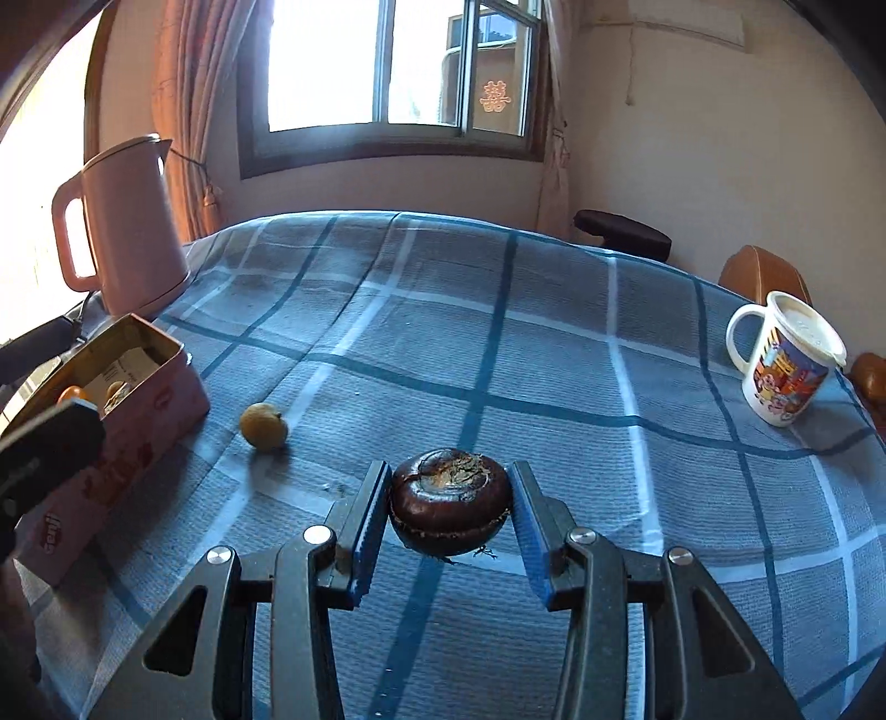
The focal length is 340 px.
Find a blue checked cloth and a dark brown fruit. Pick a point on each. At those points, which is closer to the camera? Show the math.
Blue checked cloth: at (398, 336), depth ~ 25.7 cm
Dark brown fruit: at (450, 498), depth ~ 10.0 cm
Comparison: 10.0 < 25.7
Closer to the camera: dark brown fruit
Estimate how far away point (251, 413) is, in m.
0.164
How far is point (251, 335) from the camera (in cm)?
25.7
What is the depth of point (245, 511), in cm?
14.0
